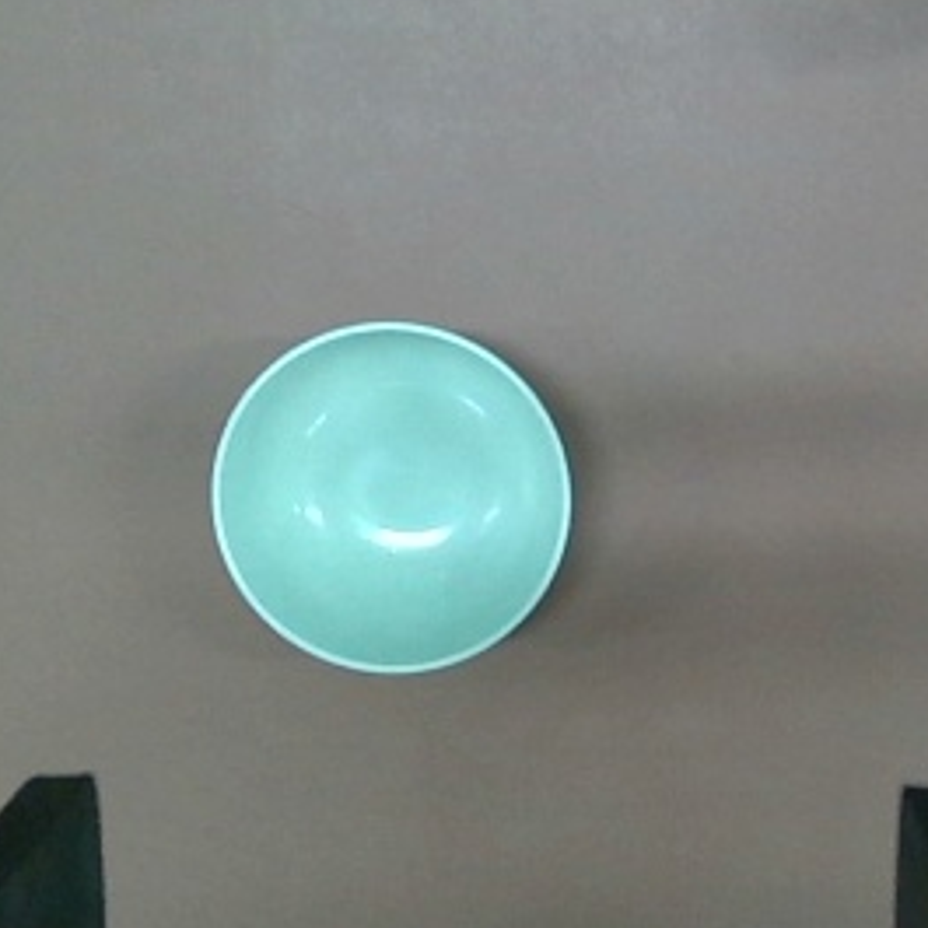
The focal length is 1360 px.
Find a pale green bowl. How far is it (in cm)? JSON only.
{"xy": [393, 495], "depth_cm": 55.5}
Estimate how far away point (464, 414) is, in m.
0.547
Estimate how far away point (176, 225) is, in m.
0.548
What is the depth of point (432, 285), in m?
0.552
